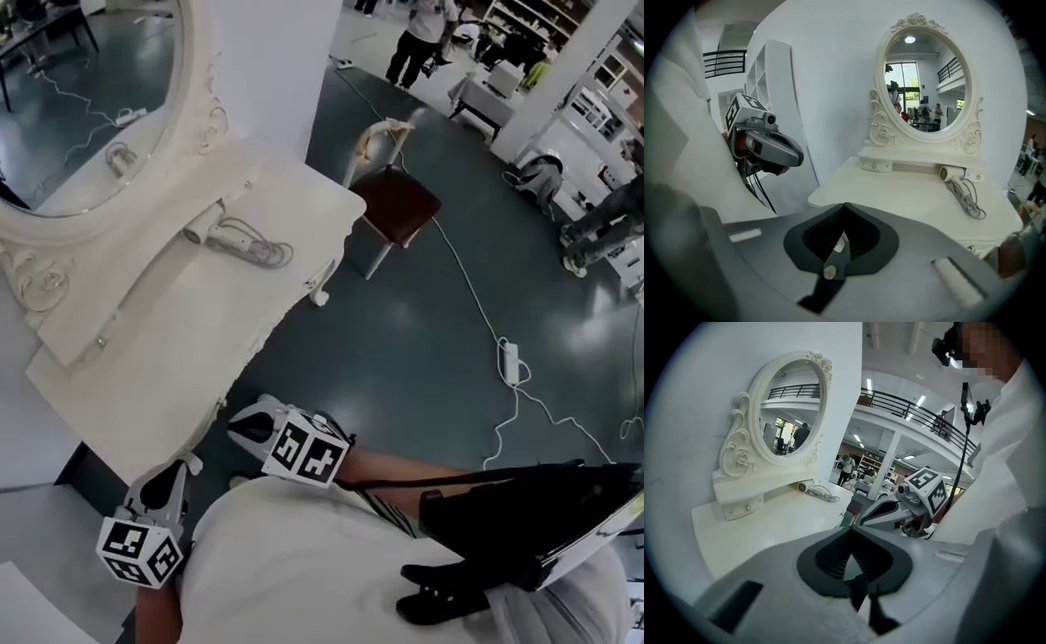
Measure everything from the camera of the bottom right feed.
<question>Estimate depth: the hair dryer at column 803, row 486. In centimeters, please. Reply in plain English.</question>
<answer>From where the picture was taken, the hair dryer at column 803, row 486 is about 58.8 centimeters away.</answer>
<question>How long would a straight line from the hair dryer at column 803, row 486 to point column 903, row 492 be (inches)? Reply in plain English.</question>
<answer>Point column 903, row 492 lies at a distance from the hair dryer at column 803, row 486 of about 22.5 inches.</answer>
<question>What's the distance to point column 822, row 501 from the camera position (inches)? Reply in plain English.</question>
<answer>The camera is separated from point column 822, row 501 by 23.8 inches.</answer>
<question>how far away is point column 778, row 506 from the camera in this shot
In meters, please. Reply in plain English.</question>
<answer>Looking through the camera, point column 778, row 506 is about 0.394 meters away.</answer>
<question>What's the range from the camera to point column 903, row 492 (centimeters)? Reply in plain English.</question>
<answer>In camera coordinates, point column 903, row 492 has a depth of 19.6 centimeters.</answer>
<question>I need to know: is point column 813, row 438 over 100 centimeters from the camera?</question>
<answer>No.</answer>
